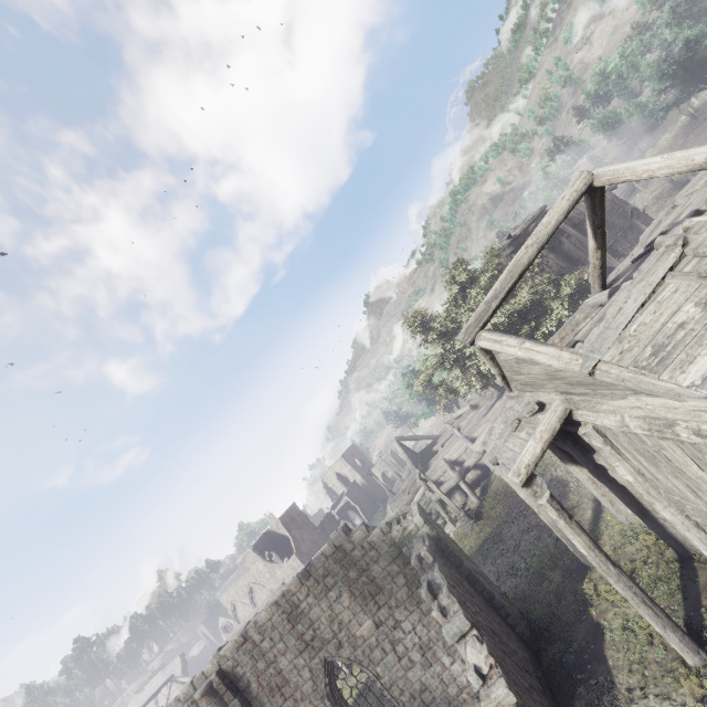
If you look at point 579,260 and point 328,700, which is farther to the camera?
point 579,260

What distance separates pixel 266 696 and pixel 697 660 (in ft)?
44.6

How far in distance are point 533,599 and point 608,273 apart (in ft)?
79.5

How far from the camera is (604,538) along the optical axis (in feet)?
42.0

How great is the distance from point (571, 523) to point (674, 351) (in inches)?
203

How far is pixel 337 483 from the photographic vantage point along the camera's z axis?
62844mm

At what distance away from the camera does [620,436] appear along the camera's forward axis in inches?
302

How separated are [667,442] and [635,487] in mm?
3190

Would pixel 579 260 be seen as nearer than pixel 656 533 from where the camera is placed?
No

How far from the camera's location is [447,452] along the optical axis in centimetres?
2653

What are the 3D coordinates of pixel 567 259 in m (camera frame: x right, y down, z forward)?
(16.87, -7.46, 27.91)

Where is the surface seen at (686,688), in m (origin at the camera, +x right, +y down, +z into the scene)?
(7.15, 7.19, 7.59)

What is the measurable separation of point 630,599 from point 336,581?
9.11 metres

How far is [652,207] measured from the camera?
133 feet

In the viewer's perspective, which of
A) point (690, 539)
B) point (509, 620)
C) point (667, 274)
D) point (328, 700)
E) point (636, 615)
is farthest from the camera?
point (328, 700)

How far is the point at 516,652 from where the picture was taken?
10.5m

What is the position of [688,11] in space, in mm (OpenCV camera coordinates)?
(56877, -58001, 59969)

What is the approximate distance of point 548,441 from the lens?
8609 millimetres

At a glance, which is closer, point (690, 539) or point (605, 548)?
point (690, 539)

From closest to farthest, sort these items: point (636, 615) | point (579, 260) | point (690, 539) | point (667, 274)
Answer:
point (667, 274)
point (690, 539)
point (636, 615)
point (579, 260)

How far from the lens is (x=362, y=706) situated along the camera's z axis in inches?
742

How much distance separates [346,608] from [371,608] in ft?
3.10

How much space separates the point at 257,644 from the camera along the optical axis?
1347 centimetres
